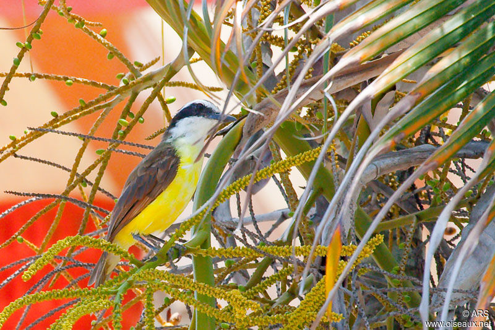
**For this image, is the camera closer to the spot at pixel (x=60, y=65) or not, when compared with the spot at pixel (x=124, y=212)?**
No

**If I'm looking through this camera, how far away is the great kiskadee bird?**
785 millimeters

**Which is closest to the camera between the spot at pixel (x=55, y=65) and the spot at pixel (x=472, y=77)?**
The spot at pixel (x=472, y=77)

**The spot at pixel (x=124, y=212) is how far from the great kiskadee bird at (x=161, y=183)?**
44 millimeters

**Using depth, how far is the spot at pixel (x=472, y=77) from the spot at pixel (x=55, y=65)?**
761 millimeters

